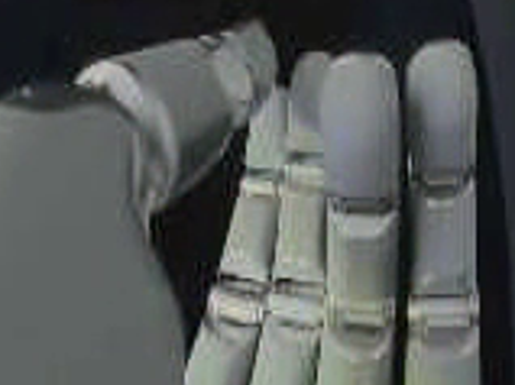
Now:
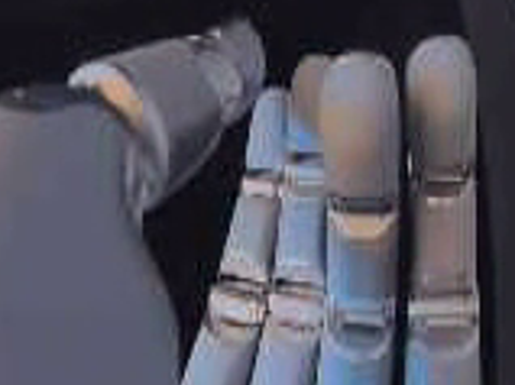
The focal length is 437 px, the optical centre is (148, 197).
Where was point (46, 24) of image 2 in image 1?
[41, 7]
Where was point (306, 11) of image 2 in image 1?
out of view
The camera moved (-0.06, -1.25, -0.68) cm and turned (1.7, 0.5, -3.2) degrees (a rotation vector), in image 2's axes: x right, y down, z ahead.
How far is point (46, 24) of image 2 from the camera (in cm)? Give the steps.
In image 1: (41, 7)
Lens distortion: too large to triangulate
Estimated depth ≈ 96.4 cm
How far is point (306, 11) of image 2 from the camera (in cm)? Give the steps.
In image 1: out of view, so can't triangulate
Estimated depth ≈ 78.7 cm
